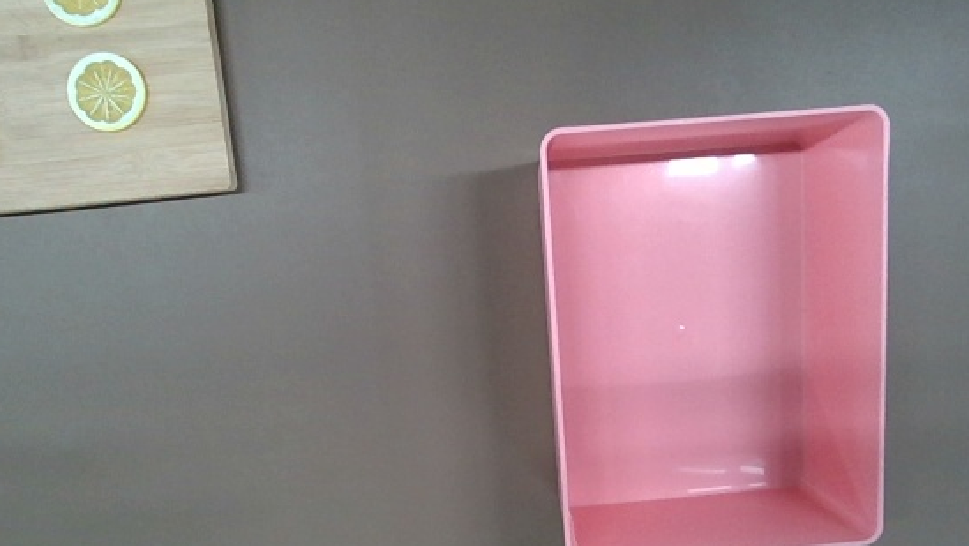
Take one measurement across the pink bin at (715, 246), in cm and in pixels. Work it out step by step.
Physical size ≈ 25.0 cm
Opposite edges: (553, 350), (885, 328)
Size in pixels = √((885 − 553)² + (350 − 328)²) = 333 px
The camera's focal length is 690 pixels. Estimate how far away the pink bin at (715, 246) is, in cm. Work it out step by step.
Distance = focal length × physical size ÷ size in pixels = 690 × 25.0 ÷ 333 = 51.8 cm
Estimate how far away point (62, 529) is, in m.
0.600
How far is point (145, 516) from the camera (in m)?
0.601
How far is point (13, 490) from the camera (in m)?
0.594
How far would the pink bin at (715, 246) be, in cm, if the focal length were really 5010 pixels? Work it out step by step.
Distance = focal length × physical size ÷ size in pixels = 5010 × 25.0 ÷ 333 = 376.1 cm
